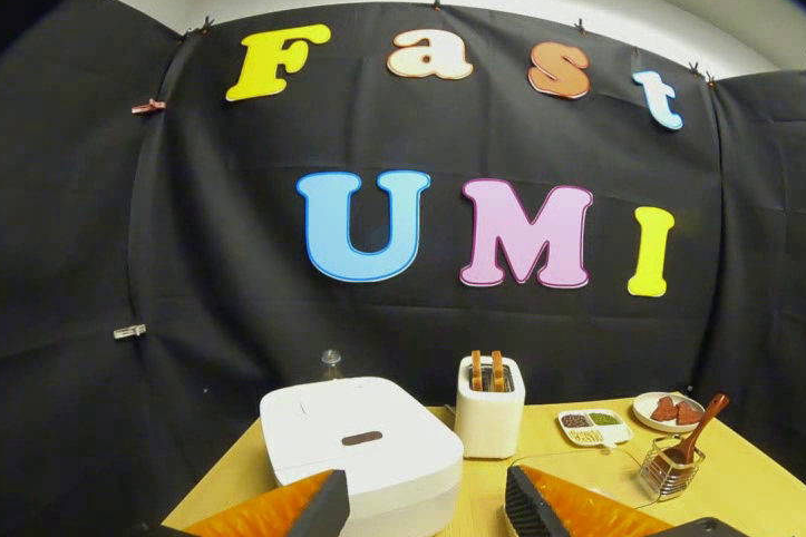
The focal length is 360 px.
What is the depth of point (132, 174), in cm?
66.5
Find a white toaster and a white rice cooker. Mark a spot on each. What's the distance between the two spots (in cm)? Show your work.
White toaster: at (491, 409), depth ≈ 58.9 cm
White rice cooker: at (362, 462), depth ≈ 35.6 cm
Difference across the image ≈ 18.6 cm
Depth difference = 58.9 - 35.6 = 23.3 cm
Total distance = √(difference across the image² + depth difference²) = √(18.6² + 23.3²) = 29.8 cm
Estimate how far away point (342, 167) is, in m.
0.799
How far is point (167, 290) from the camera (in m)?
0.783
